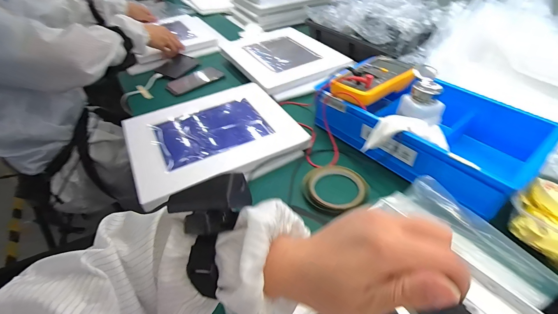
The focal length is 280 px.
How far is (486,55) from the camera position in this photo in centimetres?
63.0

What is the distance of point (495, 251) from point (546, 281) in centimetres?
5.1

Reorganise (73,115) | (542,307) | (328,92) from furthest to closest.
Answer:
(73,115) > (328,92) > (542,307)

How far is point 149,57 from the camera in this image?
82.6 cm

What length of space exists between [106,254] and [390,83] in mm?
483

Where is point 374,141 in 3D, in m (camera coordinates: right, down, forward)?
(0.154, -0.026, 0.457)

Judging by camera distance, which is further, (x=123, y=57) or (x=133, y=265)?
(x=123, y=57)

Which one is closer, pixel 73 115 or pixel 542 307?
pixel 542 307

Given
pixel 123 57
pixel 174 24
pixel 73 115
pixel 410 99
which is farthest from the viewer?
pixel 174 24

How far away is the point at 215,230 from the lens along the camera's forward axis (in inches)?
8.79

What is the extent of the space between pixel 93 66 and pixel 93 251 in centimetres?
53.7

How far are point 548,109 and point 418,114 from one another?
326 mm

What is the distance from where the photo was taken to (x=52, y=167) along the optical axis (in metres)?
0.818

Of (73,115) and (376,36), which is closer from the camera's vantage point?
(376,36)

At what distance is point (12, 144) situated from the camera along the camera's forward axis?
0.682 metres

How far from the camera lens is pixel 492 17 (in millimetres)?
628

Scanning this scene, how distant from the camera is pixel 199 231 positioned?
0.227 metres

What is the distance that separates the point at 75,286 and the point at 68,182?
0.718 metres

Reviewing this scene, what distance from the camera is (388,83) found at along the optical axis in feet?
1.645

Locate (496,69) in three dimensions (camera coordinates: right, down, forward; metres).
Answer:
(0.486, -0.196, 0.629)

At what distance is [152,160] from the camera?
0.501m

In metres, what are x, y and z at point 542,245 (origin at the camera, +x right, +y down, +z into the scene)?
(0.331, 0.111, 0.355)

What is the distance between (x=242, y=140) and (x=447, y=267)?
421 mm
